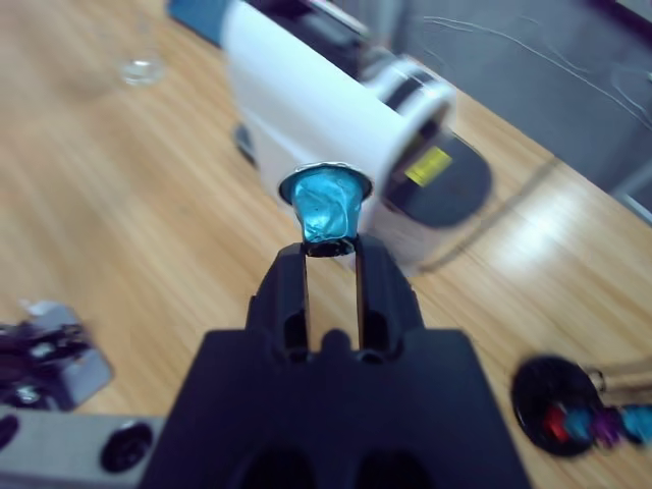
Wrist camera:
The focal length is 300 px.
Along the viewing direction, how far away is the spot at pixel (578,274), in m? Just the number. 0.423
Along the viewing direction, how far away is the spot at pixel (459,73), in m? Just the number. 1.844
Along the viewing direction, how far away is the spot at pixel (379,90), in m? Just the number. 0.217
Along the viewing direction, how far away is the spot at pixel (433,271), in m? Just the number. 0.406
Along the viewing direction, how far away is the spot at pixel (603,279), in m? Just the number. 0.424
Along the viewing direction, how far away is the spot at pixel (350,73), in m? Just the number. 0.223
